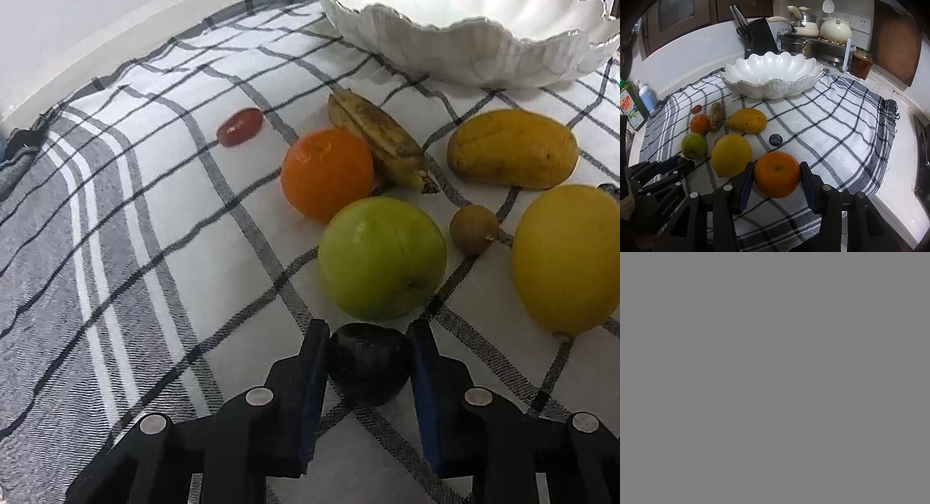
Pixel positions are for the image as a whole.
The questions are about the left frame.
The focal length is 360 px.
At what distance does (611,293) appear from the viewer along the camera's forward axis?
94mm

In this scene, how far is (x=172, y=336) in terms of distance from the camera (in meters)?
0.16

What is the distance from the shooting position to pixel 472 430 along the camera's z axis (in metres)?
0.06

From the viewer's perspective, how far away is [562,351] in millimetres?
122

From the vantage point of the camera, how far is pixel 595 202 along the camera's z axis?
0.10 metres

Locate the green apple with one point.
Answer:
(381, 264)

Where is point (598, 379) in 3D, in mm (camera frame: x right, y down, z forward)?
(121, 58, 110)

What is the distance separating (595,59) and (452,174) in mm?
156

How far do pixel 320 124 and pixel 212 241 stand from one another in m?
0.10

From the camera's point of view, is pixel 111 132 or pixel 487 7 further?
pixel 487 7

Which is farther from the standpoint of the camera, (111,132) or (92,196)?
(111,132)

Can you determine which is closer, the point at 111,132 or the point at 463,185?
the point at 463,185

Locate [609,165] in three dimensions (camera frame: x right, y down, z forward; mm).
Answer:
(195, -57, 170)

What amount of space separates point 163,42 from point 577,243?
488 millimetres

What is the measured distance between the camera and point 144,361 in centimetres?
15.4

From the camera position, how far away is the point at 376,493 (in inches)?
4.29

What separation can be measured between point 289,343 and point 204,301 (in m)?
0.05

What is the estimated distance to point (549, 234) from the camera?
4.25 inches
